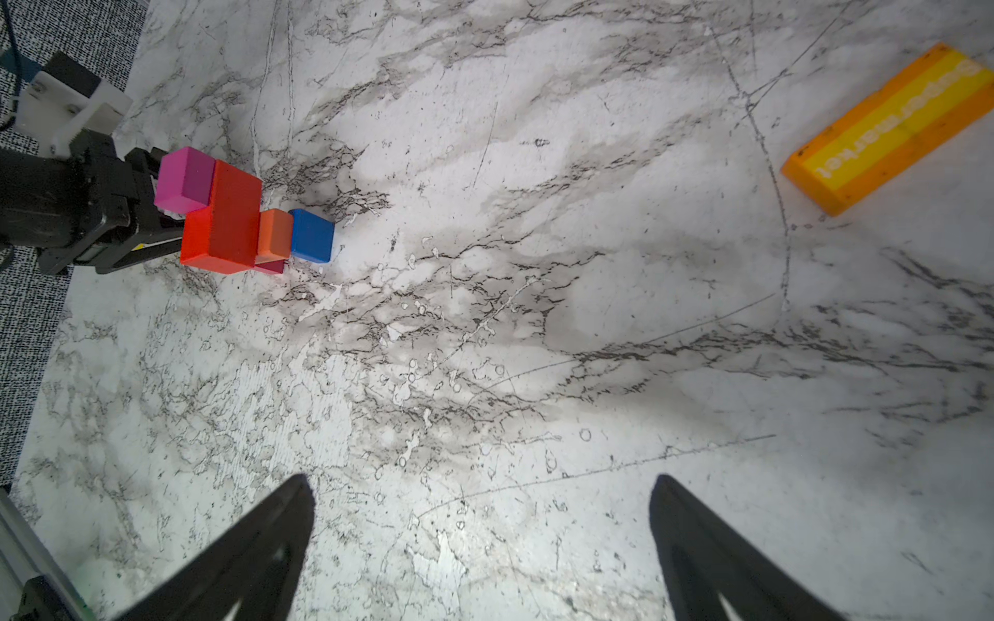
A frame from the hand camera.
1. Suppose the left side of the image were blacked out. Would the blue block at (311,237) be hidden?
yes
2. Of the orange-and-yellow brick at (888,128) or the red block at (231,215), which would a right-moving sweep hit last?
the orange-and-yellow brick
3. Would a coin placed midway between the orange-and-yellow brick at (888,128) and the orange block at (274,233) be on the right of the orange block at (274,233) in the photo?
yes
